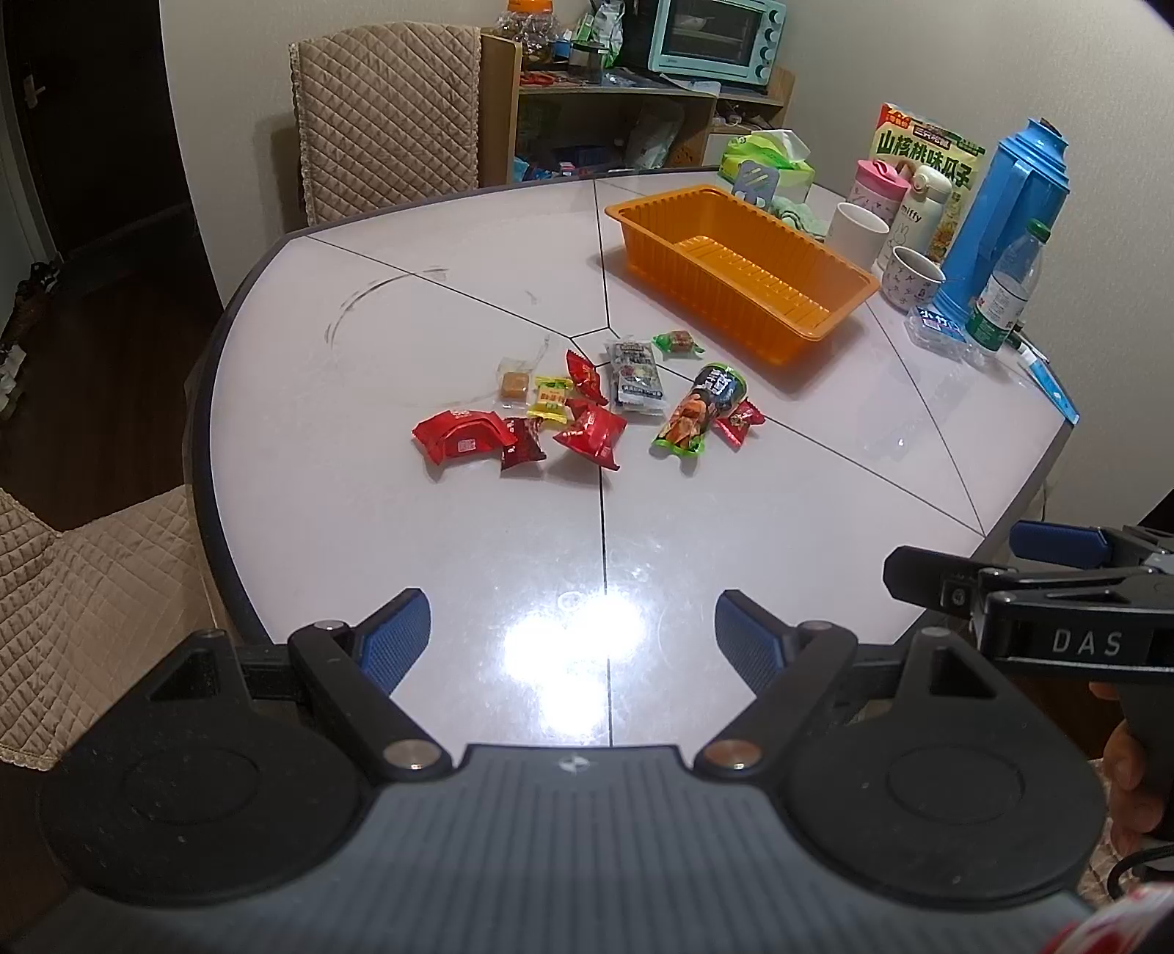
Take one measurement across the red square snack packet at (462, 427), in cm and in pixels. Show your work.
Actual size ≈ 3.3 cm
Opposite edges: (458, 410), (469, 454)
Size in pixels = √((469 − 458)² + (454 − 410)²) = 45 px
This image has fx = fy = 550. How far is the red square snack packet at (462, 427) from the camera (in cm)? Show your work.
Depth = focal length × actual size / size in pixels = 550 × 3.3 / 45 = 40.3 cm
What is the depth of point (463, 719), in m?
0.29
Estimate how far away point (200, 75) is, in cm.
82.7
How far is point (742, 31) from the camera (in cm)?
114.1
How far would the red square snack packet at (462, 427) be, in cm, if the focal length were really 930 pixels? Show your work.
Depth = focal length × actual size / size in pixels = 930 × 3.3 / 45 = 68.2 cm
